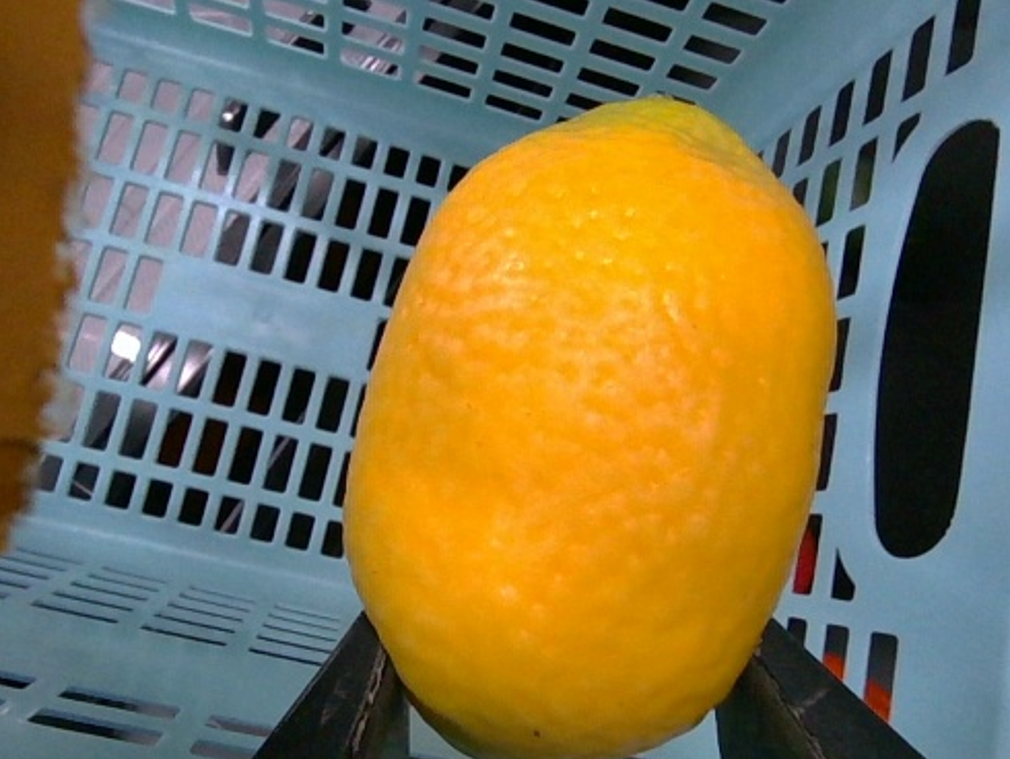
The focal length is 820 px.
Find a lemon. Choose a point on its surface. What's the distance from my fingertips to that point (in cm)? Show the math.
Where the fingertips would meet: pixel (553, 621), depth ≈ 10.0 cm
Lemon: pixel (592, 430), depth ≈ 7.1 cm
Ahead = object depth − fingertip depth = 7.1 − 10.0 = -2.9 cm
Right of the fingertips ≈ 0.1 cm
Down from the fingertips ≈ -2.3 cm
Straight-line distance = √(ahead² + right² + down²) = √((-2.9)² + 0.1² + (-2.3)²) = 3.7 cm
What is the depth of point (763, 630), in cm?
8.3
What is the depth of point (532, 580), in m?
0.07
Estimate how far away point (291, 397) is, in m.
0.32
